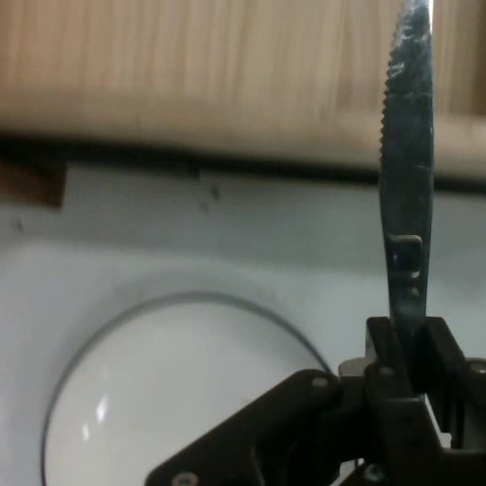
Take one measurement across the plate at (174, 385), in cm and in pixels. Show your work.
Physical size ≈ 15.1 cm
Opposite edges: (43, 453), (272, 313)
Apparent size = √((272 − 43)² + (453 − 313)²) = 268 px
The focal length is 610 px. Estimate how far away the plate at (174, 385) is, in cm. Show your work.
Depth = focal length × physical size / apparent size = 610 × 15.1 / 268 = 34.4 cm
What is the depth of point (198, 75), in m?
0.385
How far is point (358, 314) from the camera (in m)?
0.362
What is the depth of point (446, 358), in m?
0.146
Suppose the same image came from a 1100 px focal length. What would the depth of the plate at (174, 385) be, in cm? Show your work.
Depth = focal length × physical size / apparent size = 1100 × 15.1 / 268 = 62.0 cm
